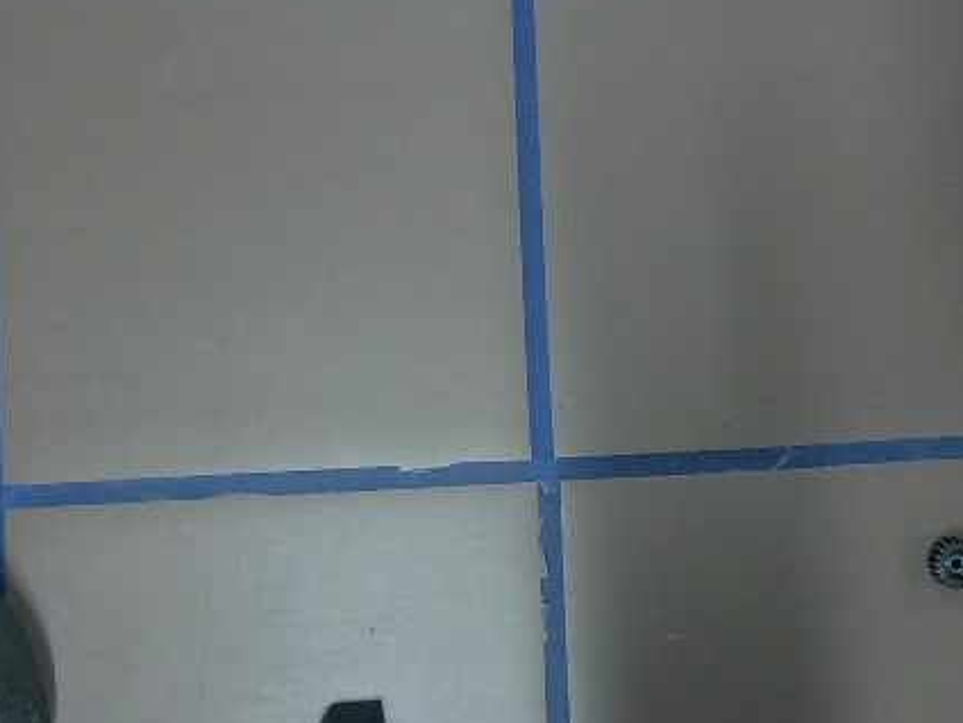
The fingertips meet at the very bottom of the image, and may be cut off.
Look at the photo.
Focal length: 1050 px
How distant is the toothed gear seen at (955, 562) from the gripper fingertips?
About 0.331 m.
